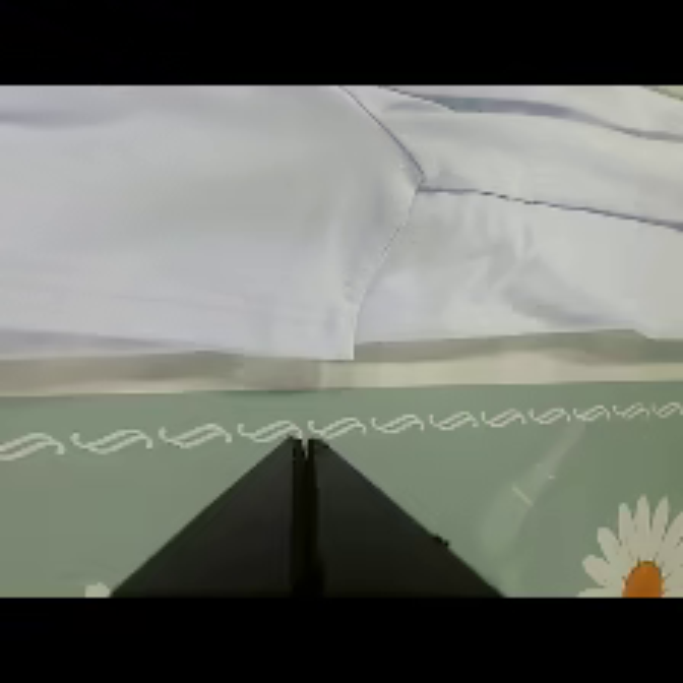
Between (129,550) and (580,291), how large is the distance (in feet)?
0.930

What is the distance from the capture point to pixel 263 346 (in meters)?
0.322

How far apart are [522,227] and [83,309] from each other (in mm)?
237

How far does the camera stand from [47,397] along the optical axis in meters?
0.277

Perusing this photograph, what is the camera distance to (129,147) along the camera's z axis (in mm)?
293

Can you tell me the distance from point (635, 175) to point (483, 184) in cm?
12.2

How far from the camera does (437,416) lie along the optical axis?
369 mm

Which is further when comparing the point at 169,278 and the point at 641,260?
the point at 641,260

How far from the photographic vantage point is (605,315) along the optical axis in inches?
16.93

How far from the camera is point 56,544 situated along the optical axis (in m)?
0.278

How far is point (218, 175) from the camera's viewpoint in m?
0.311

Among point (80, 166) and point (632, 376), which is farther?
point (632, 376)

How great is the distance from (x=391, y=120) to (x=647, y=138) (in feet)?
0.625

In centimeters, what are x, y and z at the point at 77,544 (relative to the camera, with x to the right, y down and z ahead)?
(-9.3, 7.4, 28.2)

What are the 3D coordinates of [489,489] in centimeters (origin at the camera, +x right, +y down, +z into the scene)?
(9.0, 7.2, 38.6)

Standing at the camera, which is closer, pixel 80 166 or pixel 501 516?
pixel 80 166

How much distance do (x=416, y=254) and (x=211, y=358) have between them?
119 mm

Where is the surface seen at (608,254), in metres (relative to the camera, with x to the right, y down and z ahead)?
(0.171, -0.058, 0.431)

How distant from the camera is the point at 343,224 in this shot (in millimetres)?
341

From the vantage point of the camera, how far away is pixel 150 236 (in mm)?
297

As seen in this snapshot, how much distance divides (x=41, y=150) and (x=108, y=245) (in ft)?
0.139
